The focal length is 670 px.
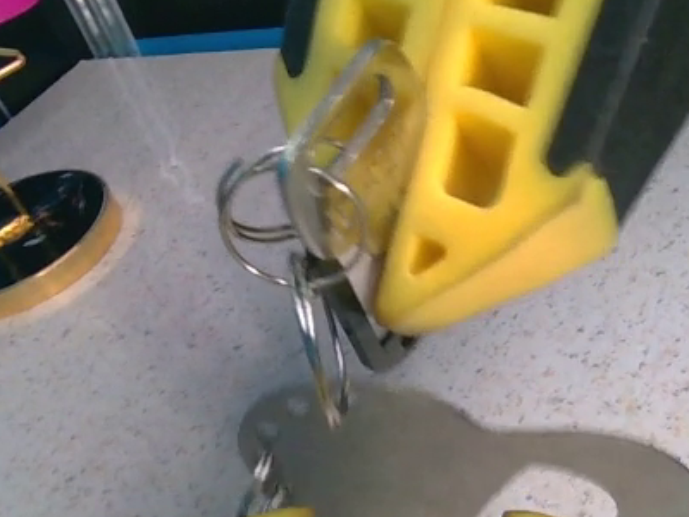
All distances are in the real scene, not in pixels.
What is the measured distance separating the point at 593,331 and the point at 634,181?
0.262 meters

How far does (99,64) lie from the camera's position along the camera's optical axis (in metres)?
0.801

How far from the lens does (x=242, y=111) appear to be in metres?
0.627

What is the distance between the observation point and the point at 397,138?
9.0cm

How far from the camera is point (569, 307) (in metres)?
0.357

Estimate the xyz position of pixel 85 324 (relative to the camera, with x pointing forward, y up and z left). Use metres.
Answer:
(0.450, -0.044, 0.169)

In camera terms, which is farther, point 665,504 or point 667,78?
point 665,504

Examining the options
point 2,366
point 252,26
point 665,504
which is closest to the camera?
point 665,504

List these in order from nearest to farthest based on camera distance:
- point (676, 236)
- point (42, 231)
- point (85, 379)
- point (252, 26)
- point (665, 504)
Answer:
point (665, 504), point (676, 236), point (85, 379), point (42, 231), point (252, 26)

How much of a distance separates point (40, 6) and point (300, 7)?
31.24 inches

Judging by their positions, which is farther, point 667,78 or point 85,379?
point 85,379

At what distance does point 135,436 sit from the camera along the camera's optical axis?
0.367 meters

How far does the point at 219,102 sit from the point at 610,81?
605mm

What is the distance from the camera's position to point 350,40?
99mm

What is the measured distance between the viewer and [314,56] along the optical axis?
100 millimetres

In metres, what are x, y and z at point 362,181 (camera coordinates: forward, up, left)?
(0.089, 0.010, -0.003)

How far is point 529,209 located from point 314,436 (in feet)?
0.892

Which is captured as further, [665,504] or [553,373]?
[553,373]

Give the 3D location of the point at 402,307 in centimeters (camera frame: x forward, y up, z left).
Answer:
(9.6, -0.7, -0.8)

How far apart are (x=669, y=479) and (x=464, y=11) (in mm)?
256

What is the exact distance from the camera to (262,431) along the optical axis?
34.7cm

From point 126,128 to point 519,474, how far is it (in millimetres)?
511

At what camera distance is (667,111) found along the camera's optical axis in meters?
0.097
